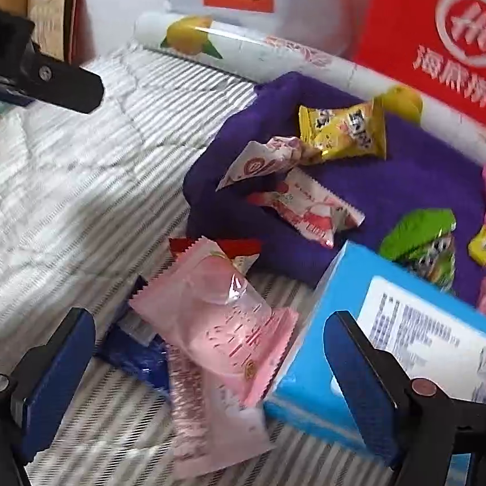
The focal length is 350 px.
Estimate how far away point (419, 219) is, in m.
0.200
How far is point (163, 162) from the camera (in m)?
0.286
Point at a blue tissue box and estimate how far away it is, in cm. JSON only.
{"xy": [440, 338], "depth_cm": 13.8}
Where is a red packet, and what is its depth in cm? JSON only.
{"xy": [469, 20], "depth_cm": 23.3}
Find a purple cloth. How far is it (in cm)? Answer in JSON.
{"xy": [424, 174], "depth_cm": 29.9}
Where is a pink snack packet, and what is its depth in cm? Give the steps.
Location: (200, 305)
Edges: (189, 357), (250, 284)
Apparent size = √((250 − 189)² + (357 − 284)²) = 95 px
True size ≈ 4.4 cm
Depth = focal length × true size / apparent size = 350 × 4.4 / 95 = 16.2 cm
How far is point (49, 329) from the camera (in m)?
0.187
